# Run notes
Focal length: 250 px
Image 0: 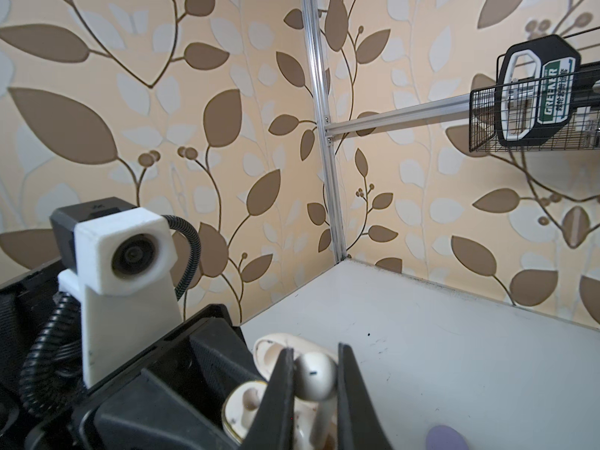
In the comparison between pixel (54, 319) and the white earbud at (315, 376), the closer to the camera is the white earbud at (315, 376).
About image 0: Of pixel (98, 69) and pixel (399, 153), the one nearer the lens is pixel (98, 69).
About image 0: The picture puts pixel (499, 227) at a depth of 53cm.
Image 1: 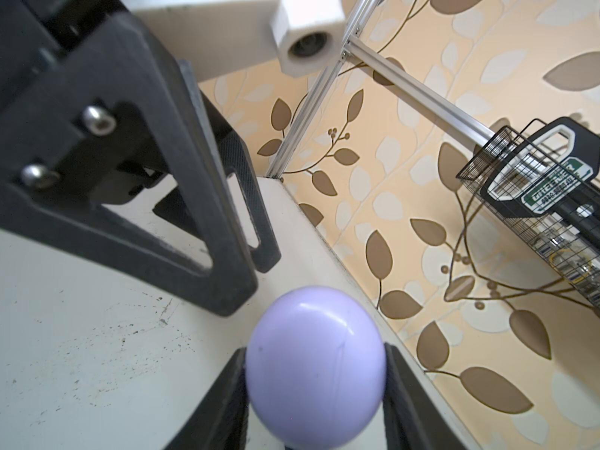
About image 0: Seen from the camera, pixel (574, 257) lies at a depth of 45cm.
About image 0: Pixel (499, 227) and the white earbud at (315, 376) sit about 63cm from each other.
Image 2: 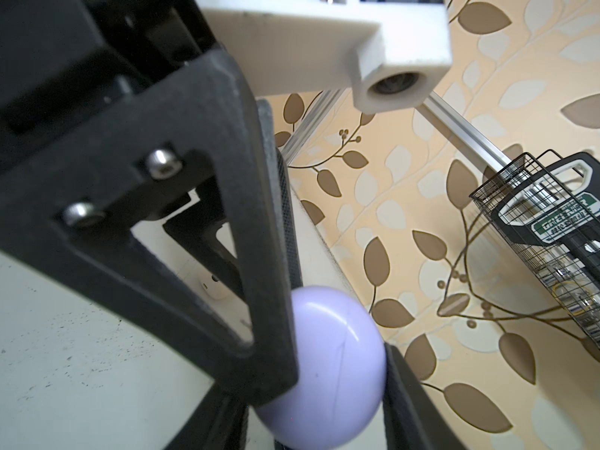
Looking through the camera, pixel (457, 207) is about 53cm away.
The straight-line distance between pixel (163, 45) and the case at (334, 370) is 10cm.
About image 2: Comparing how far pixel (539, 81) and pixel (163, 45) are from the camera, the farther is pixel (539, 81).
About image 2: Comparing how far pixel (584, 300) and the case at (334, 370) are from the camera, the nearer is the case at (334, 370).
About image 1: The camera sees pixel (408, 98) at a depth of 58cm.
